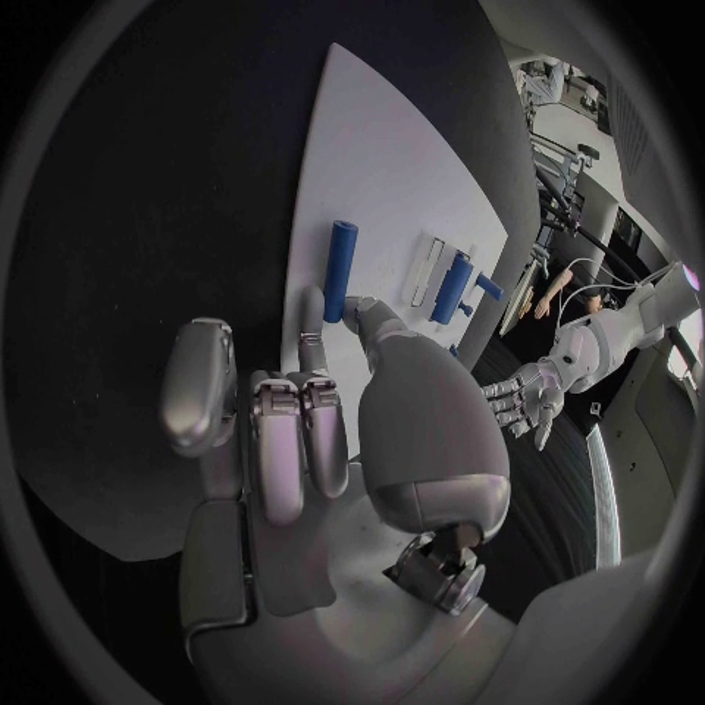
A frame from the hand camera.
Q: What distance is there between the rod at (x=340, y=265) and the spot at (x=454, y=282)? (in millimeters) A rough figure will do.
A: About 126 millimetres
Q: Which one is less deep in the scene, the spot at (x=200, y=221) or the rod at (x=340, y=265)?
A: The spot at (x=200, y=221)
Q: which one closer to camera, the spot at (x=419, y=201) or the spot at (x=395, y=295)?
A: The spot at (x=419, y=201)
Q: Is the spot at (x=369, y=143) set back farther from the camera than the spot at (x=454, y=282)?
A: No
Q: From where the camera is, is the spot at (x=494, y=251) the more distant one compared to the spot at (x=357, y=157)?
A: Yes
